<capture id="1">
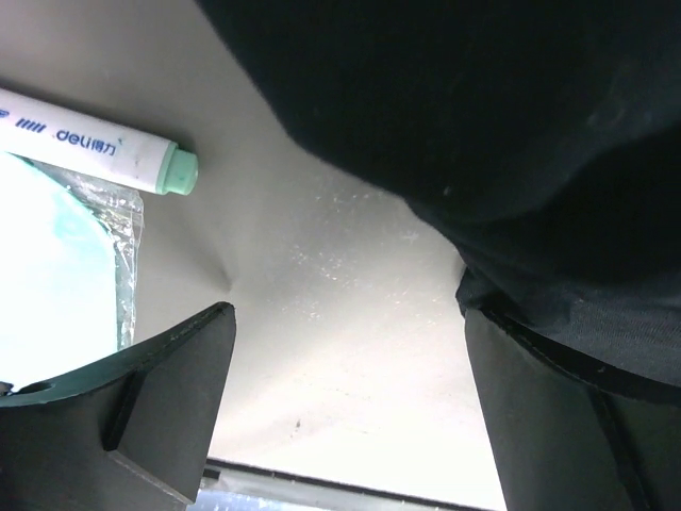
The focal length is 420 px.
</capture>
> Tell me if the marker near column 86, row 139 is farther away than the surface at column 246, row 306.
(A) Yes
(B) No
(B) No
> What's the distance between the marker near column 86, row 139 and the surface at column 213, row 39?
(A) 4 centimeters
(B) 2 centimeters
(A) 4 centimeters
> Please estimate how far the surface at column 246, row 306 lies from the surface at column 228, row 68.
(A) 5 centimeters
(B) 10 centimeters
(B) 10 centimeters
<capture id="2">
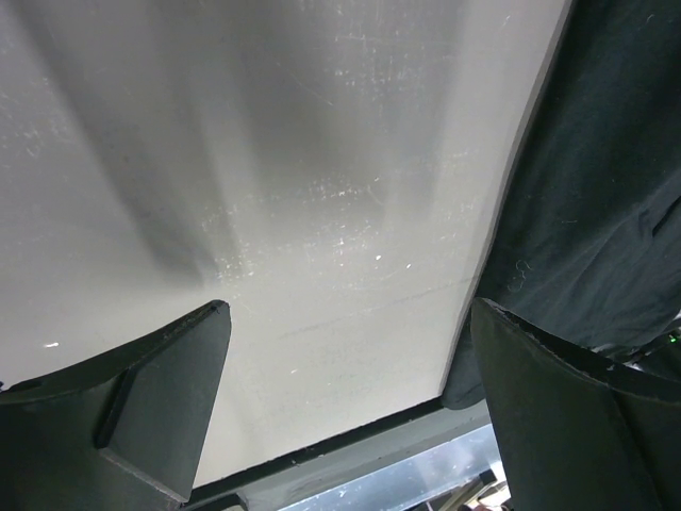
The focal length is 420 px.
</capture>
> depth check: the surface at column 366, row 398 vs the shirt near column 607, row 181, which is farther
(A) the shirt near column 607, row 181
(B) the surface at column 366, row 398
(B) the surface at column 366, row 398
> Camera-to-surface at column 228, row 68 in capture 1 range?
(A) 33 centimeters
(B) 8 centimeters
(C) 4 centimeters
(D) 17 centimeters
(B) 8 centimeters
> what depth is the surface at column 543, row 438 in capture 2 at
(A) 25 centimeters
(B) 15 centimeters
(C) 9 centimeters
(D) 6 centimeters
(C) 9 centimeters
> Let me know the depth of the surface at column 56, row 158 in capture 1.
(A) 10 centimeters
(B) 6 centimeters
(A) 10 centimeters
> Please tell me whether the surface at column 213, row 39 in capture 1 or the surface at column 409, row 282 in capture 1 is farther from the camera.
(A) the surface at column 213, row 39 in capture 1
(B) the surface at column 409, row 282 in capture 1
(B) the surface at column 409, row 282 in capture 1
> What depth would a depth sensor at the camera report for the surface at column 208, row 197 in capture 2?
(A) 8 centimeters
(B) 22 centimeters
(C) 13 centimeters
(C) 13 centimeters
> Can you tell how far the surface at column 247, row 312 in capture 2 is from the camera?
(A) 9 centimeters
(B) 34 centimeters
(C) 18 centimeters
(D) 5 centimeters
(C) 18 centimeters
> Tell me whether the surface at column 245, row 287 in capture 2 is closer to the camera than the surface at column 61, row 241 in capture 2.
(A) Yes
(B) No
(B) No
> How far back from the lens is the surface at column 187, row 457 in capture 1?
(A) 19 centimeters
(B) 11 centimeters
(B) 11 centimeters
